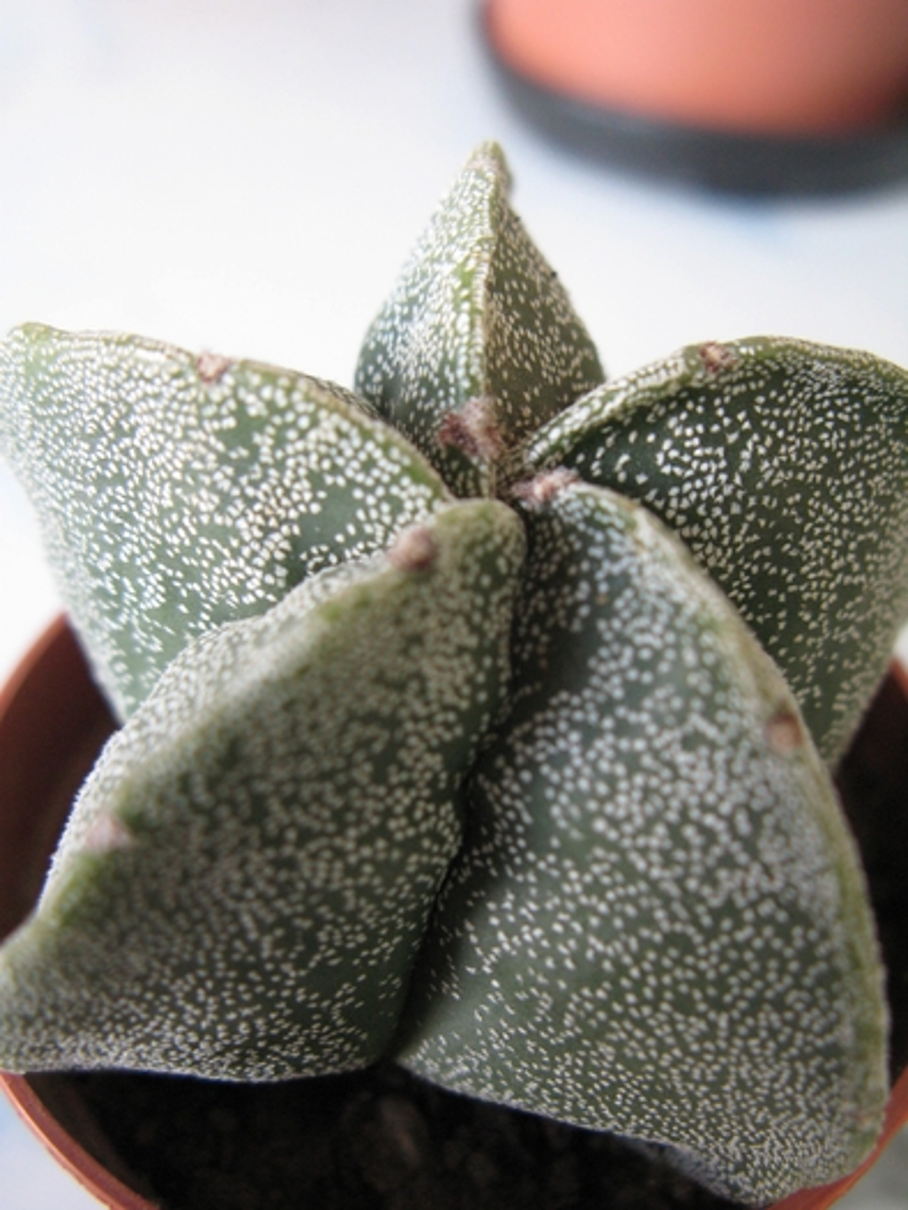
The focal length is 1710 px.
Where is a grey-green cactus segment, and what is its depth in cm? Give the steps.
Pixel: (653, 876)
Opposite edges: (563, 475), (729, 1195)
Apparent size = √((729 − 563)² + (1195 − 475)²) = 739 px
Actual size ≈ 3.8 cm
Distance = focal length × actual size / apparent size = 1710 × 3.8 / 739 = 8.8 cm
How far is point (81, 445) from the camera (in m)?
0.099
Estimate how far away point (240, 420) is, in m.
0.090
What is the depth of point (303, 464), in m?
0.089
